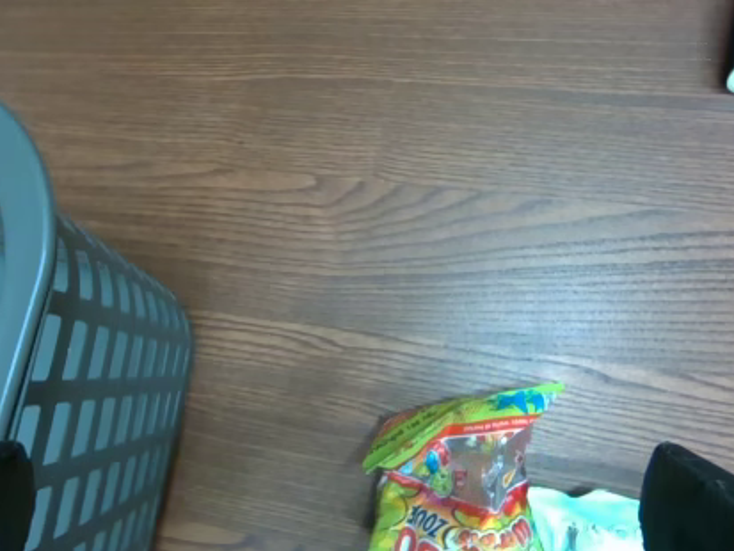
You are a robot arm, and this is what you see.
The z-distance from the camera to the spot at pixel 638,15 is 479 mm.
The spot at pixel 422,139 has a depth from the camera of 478 mm.
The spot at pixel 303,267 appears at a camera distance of 468 mm.
